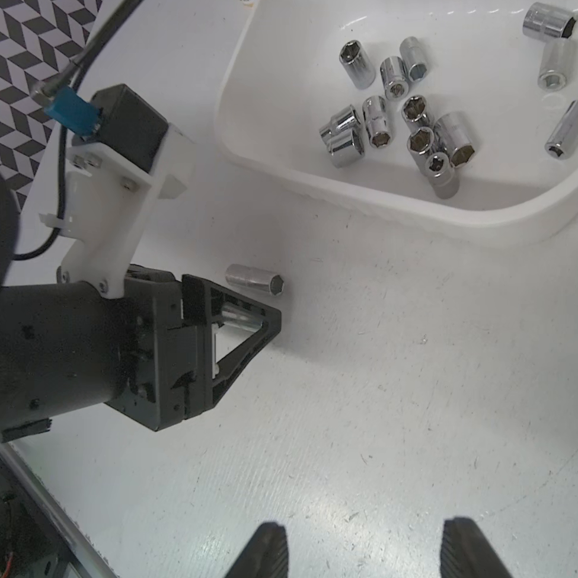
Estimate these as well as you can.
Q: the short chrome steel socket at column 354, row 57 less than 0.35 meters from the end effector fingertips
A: Yes.
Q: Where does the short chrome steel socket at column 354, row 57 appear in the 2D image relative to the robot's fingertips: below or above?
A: Above.
